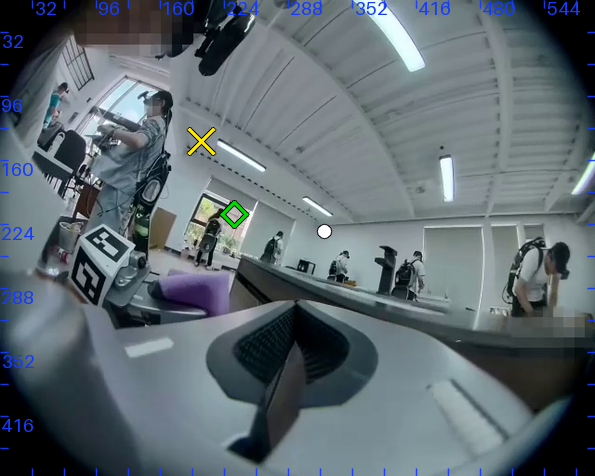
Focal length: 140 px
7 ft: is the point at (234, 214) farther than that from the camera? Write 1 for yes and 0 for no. 1
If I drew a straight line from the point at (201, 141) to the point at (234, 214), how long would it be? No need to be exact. 8 ft.
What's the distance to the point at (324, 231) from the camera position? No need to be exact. 18 ft.
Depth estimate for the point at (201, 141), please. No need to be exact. 10 ft.
